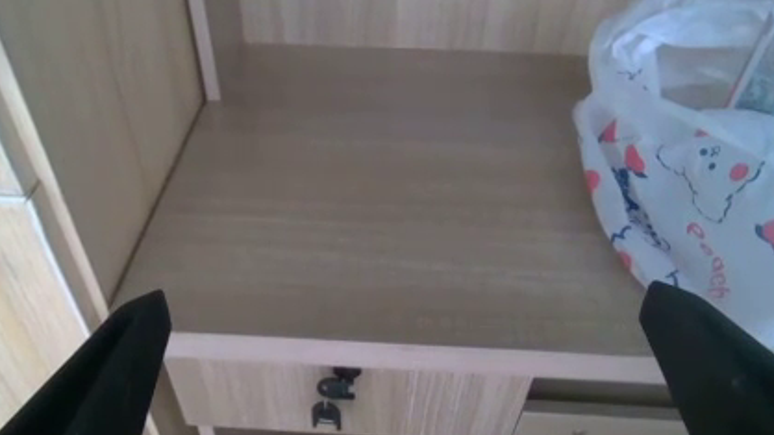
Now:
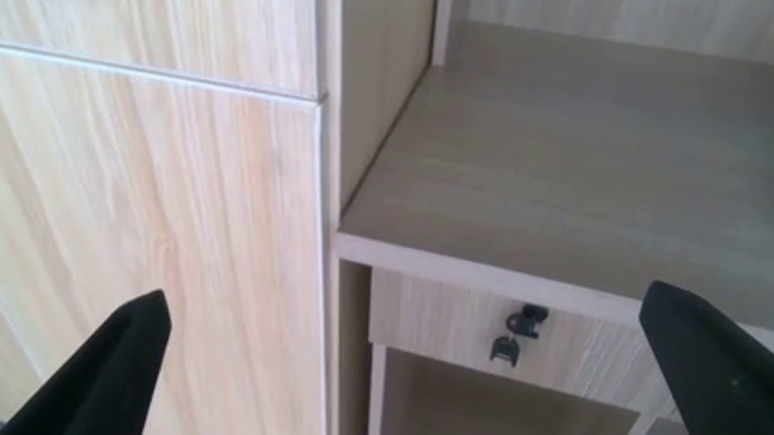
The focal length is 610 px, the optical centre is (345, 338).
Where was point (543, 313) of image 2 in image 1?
[354, 373]
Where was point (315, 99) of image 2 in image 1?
[21, 193]
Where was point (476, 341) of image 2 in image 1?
[298, 408]
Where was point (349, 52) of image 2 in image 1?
[53, 131]
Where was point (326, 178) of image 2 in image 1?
[74, 272]
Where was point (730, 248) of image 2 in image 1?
[530, 265]
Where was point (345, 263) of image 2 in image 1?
hidden
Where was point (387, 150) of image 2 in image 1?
[161, 213]
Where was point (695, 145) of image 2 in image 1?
[486, 153]
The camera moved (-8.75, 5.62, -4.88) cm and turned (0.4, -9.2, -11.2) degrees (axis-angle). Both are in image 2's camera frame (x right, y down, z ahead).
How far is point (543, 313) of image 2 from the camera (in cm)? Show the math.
In image 1: (354, 373)
Lens distortion: small
Without the rotation = (354, 373) rotated by (-0.4, 9.2, 11.2) degrees = (445, 389)
Shift in x = 445 - 543 = -98 px
Pixels from centre = 445 - 345 = 100 px
Depth = (focal length × move right - pixels from centre × move ahead) / shift = (610 × (-8.75) - 100 × (-4.88)) / (-98) = (-5337.5 - (-488)) / (-98) = -4849.5 / (-98) = 49.5 cm
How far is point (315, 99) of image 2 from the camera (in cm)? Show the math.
In image 1: (21, 193)
Lens distortion: small
Without the rotation = (21, 193) rotated by (-0.4, 9.2, 11.2) degrees = (168, 159)
Shift in x = 168 - 315 = -147 px
Pixels from centre = 168 - 345 = -177 px
Depth = (focal length × move right - pixels from centre × move ahead) / shift = (610 × (-8.75) - (-177) × (-4.88)) / (-147) = (-5337.5 - 863.76) / (-147) = -6201.26 / (-147) = 42.2 cm
